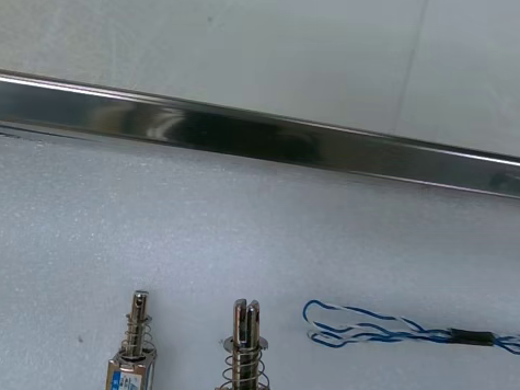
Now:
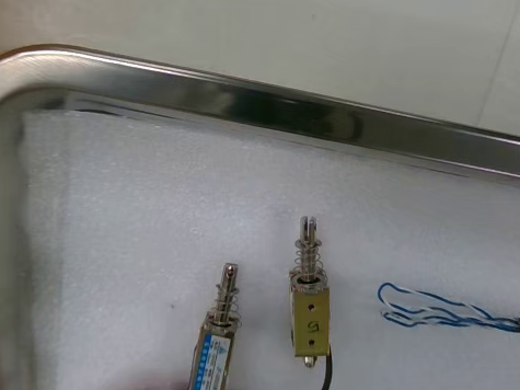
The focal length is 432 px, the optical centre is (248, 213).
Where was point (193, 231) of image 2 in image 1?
[96, 258]
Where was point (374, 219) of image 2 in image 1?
[293, 235]
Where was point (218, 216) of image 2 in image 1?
[122, 240]
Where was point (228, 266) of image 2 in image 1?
[137, 294]
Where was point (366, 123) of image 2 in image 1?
[263, 134]
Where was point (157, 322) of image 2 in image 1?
[65, 359]
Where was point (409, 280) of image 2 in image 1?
[336, 297]
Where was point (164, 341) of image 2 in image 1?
[75, 379]
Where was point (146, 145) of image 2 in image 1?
[33, 165]
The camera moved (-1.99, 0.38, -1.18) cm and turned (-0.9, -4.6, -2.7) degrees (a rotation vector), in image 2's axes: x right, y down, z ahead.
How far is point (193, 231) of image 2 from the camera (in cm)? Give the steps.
In image 1: (96, 258)
Lens distortion: small
Without the rotation = (96, 258) rotated by (0.9, 4.6, 2.7) degrees = (132, 244)
Shift in x = 132 - 193 = -61 px
Pixels from centre = 132 - 248 = -116 px
Depth = (focal length · move right - pixels from centre · move ahead) / shift = (432 · (-1.99) - (-116) · (-1.18)) / (-61) = (-859.68 - 136.88) / (-61) = -996.56 / (-61) = 16.3 cm
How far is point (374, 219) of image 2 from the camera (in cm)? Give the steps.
In image 1: (293, 235)
Lens distortion: small
Without the rotation = (293, 235) rotated by (0.9, 4.6, 2.7) degrees = (327, 231)
Shift in x = 327 - 374 = -47 px
Pixels from centre = 327 - 248 = 79 px
Depth = (focal length · move right - pixels from centre · move ahead) / shift = (432 · (-1.99) - 79 · (-1.18)) / (-47) = (-859.68 - (-93.22)) / (-47) = -766.46 / (-47) = 16.3 cm
